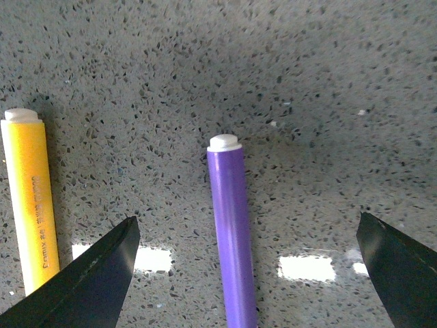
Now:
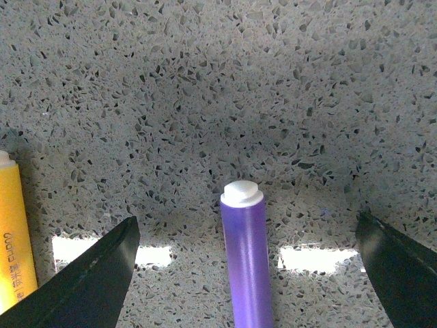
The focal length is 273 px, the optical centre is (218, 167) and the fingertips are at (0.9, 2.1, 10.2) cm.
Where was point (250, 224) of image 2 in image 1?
[230, 168]
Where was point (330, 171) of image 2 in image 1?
[297, 129]
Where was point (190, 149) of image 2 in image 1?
[183, 111]
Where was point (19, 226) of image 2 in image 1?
[43, 173]
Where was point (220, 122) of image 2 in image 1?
[207, 88]
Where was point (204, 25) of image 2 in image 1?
[195, 10]
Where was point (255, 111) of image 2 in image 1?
[235, 79]
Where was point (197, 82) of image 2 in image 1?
[189, 55]
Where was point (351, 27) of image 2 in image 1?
[310, 12]
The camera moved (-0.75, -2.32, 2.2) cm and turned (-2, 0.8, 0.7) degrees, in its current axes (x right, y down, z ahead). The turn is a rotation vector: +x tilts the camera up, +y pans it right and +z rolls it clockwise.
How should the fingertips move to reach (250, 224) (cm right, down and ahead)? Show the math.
In image 1: (230, 168)
Lens distortion: small
Without the rotation = (230, 168) rotated by (2, -0.8, -0.7) degrees = (226, 158)
Disparity in y = 158 - 224 = -66 px
Pixels from centre = 158 - 167 = -9 px
Depth = (focal length * move down - pixels from centre * move ahead) / disparity = (273 * (-2.32) - (-9) * 2.2) / (-66) = (-633.36 - (-19.8)) / (-66) = -613.56 / (-66) = 9.3 cm
Right of the camera = (x - centre x) * depth / focal length = (250 - 218) * 9.3 / 273 = 1.1 cm
Down from the camera = (y - centre y) * depth / focal length = (224 - 167) * 9.3 / 273 = 1.9 cm
Offset = (right, down, depth) - fingertips = (1.1, 1.9, 9.3) - (0.9, 2.1, 10.2) = (0.2, -0.2, -0.9) cm
Between the fingers? yes
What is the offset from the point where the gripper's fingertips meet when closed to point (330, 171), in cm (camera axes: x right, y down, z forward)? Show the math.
In image 1: (297, 129)
Lens distortion: small
Without the rotation = (297, 129) rotated by (2, -0.8, -0.7) degrees = (293, 118)
Disparity in y = 118 - 171 = -53 px
Pixels from centre = 118 - 167 = -49 px
Depth = (focal length * move down - pixels from centre * move ahead) / disparity = (273 * (-2.32) - (-49) * 2.2) / (-53) = (-633.36 - (-107.8)) / (-53) = -525.56 / (-53) = 9.9 cm
Right of the camera = (x - centre x) * depth / focal length = (330 - 218) * 9.9 / 273 = 4.1 cm
Down from the camera = (y - centre y) * depth / focal length = (171 - 167) * 9.9 / 273 = 0.1 cm
Offset = (right, down, depth) - fingertips = (4.1, 0.1, 9.9) - (0.9, 2.1, 10.2) = (3.2, -2.0, -0.3) cm
Between the fingers? no
